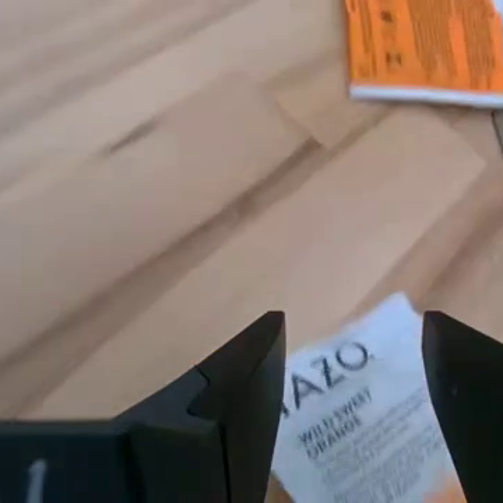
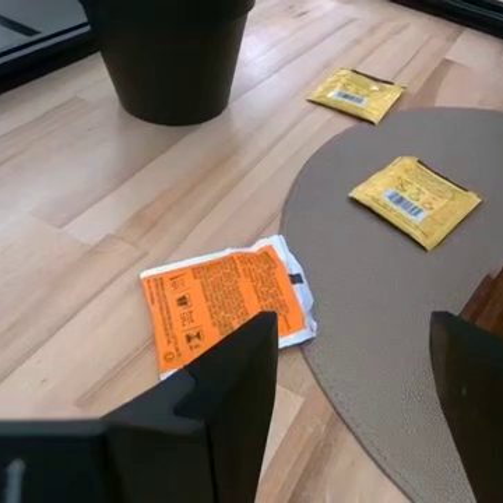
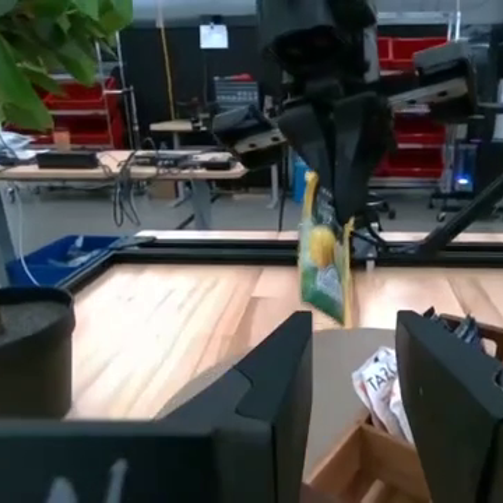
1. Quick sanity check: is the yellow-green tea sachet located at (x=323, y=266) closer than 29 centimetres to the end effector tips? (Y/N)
Y
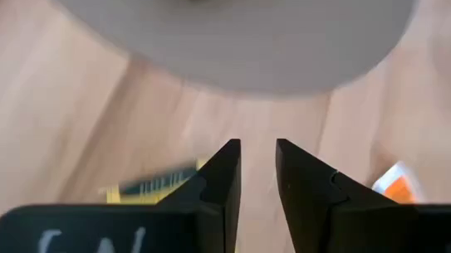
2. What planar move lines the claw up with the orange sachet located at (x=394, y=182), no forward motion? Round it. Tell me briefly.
The move is 11 centimetres right and 7 centimetres down.
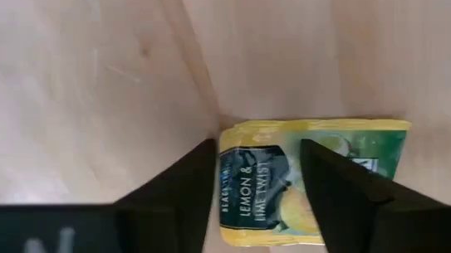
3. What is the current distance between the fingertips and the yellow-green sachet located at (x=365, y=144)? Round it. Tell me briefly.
About 4 centimetres straight-line.
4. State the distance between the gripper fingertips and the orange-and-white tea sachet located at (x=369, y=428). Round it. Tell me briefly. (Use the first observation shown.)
The gap is 4 centimetres.
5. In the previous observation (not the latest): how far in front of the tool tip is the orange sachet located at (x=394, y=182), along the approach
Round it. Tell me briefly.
The orange sachet located at (x=394, y=182): 8 centimetres.
